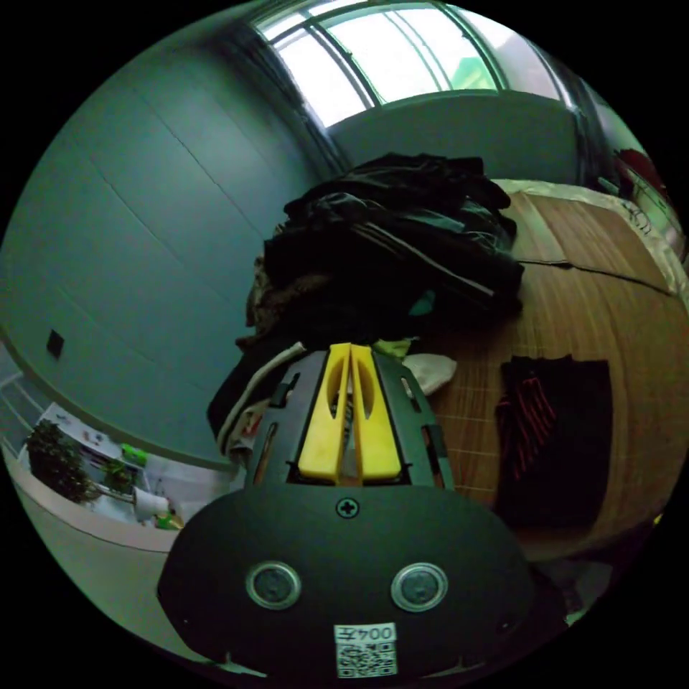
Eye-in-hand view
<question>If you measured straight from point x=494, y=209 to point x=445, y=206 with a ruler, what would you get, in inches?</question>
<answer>They're about 6.3in apart.</answer>
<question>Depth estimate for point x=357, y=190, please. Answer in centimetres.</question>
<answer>43.0cm, roughly.</answer>
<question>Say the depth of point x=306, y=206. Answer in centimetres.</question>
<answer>About 48.8cm from the camera.</answer>
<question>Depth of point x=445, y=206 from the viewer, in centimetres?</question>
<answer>37.6cm or so.</answer>
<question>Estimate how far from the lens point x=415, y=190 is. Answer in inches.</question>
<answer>Looks like 15.1in.</answer>
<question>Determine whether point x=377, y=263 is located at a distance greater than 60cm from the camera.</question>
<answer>No</answer>
